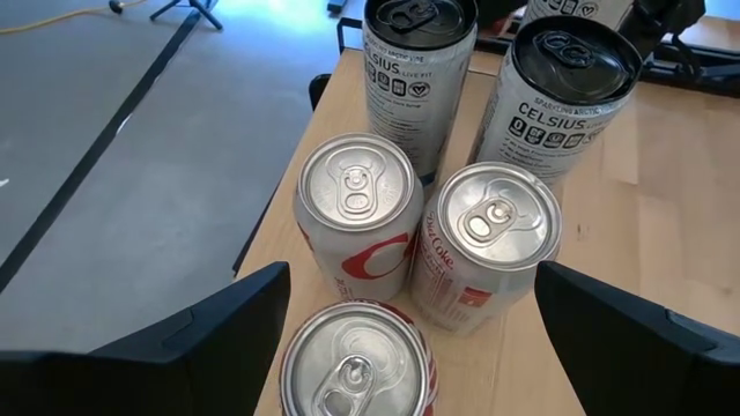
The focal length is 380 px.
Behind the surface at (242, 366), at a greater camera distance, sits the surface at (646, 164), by 41 centimeters.
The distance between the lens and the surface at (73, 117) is 162 centimeters.
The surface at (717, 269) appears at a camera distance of 42 centimeters.
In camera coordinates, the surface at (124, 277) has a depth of 129 centimeters.
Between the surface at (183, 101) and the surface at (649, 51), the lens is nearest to the surface at (649, 51).
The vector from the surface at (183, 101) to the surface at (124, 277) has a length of 81 centimeters.
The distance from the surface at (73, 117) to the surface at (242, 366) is 206 centimeters.
